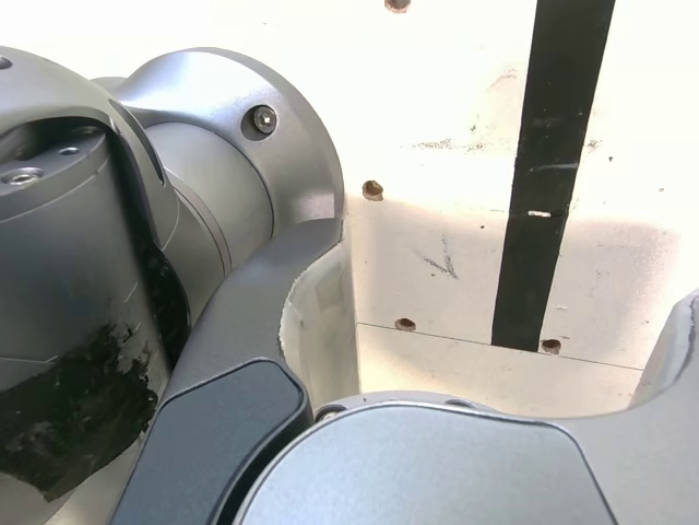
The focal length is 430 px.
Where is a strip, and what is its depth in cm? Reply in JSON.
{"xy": [569, 41], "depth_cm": 12.6}
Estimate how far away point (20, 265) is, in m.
0.08
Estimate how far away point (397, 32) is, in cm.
13.9
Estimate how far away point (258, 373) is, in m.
0.07
